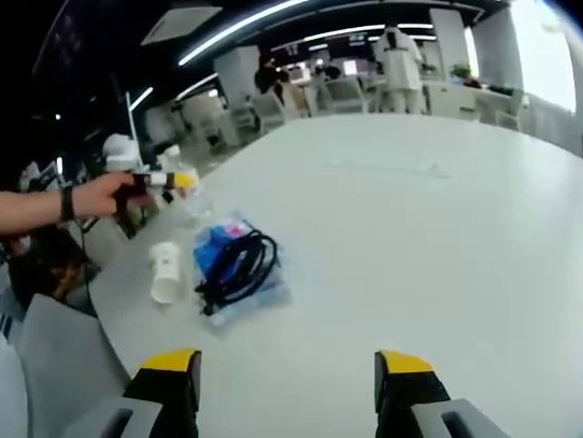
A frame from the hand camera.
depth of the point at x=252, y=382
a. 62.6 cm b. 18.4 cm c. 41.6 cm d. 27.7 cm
b. 18.4 cm

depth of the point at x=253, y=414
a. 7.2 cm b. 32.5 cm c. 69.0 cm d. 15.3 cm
d. 15.3 cm

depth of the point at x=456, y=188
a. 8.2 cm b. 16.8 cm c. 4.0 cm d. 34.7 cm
d. 34.7 cm

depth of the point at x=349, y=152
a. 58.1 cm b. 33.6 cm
a. 58.1 cm

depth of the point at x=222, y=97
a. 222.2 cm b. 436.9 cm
b. 436.9 cm

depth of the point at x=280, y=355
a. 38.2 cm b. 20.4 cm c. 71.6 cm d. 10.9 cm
b. 20.4 cm

